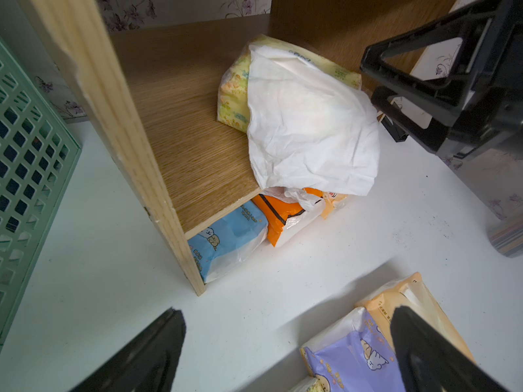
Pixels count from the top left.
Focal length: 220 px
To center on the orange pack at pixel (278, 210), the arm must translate left.
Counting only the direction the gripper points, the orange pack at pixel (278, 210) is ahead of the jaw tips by eighteen centimetres.
